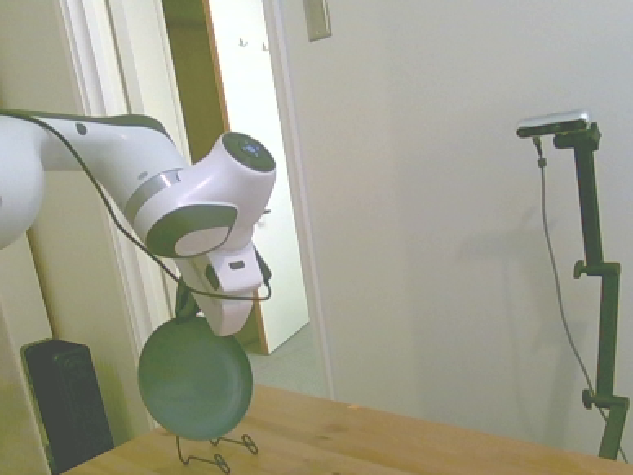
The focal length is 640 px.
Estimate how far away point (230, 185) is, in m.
0.714
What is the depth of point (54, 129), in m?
0.632
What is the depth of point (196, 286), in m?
0.877
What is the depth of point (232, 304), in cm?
82.8
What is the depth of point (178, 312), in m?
0.957
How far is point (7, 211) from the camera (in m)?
0.511
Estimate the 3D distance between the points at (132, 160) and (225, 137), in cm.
10.5
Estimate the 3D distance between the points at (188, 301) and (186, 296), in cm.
0.7
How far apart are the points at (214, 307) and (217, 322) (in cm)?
2.0
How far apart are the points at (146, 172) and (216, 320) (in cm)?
23.3
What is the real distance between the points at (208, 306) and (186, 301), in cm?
7.7
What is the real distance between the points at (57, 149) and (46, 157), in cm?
1.4
